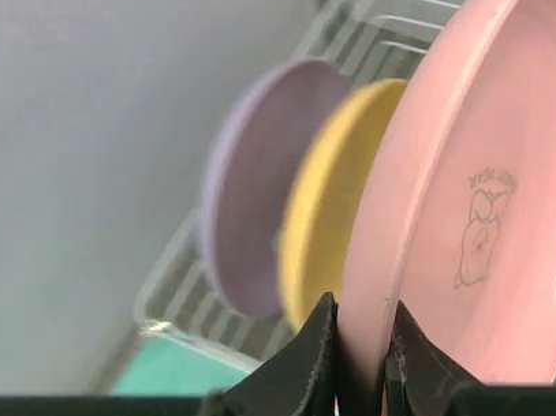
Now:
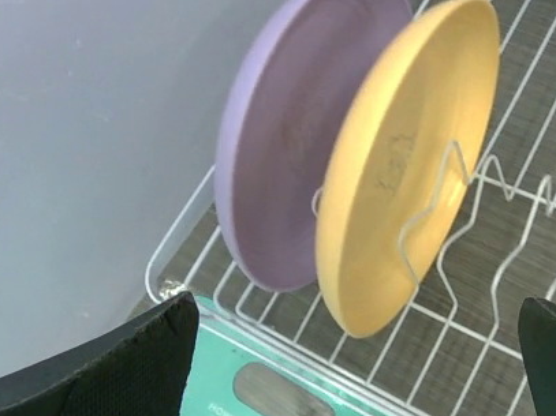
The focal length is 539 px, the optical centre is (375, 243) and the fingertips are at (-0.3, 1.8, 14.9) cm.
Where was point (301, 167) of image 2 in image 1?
[263, 216]
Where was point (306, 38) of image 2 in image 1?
[265, 112]
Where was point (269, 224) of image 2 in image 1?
[239, 261]
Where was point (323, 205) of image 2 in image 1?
[282, 242]
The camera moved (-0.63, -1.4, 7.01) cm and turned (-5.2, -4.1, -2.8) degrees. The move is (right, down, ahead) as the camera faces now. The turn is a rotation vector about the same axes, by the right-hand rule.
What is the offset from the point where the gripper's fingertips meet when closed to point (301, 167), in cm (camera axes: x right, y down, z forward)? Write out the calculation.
In image 1: (263, 216)
Lens distortion: small
With the camera's turn undone = (263, 216) rotated by (5.2, 4.1, 2.8) degrees = (305, 163)
Disparity in x = 305 − 301 = 4 px, too small to triangulate
Depth by eye ≈ 33.6 cm
Right of the camera = (x − centre x) × depth ÷ focal length = (301 − 375) × 33.6 ÷ 539 = -4.6 cm
Down from the camera = (y − centre y) × depth ÷ focal length = (167 − 243) × 33.6 ÷ 539 = -4.7 cm
Offset = (right, down, depth) − fingertips = (-4.6, -4.7, 33.6) − (-0.3, 1.8, 14.9) = (-4.3, -6.5, 18.7) cm
Would closing now pinch that exact spot? no
